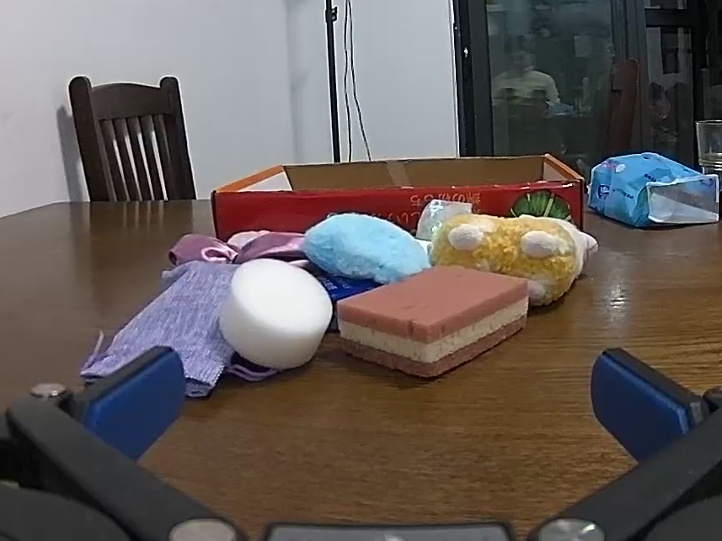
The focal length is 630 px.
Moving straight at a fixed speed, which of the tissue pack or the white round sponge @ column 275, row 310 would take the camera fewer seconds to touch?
the white round sponge
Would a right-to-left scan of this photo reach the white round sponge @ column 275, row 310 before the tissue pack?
no
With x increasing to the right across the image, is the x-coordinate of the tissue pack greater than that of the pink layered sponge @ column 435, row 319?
yes
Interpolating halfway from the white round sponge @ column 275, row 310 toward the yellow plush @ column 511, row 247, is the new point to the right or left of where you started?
right
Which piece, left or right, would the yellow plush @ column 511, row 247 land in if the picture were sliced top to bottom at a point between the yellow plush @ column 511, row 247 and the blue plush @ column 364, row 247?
right
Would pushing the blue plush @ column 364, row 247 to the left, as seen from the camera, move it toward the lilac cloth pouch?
yes
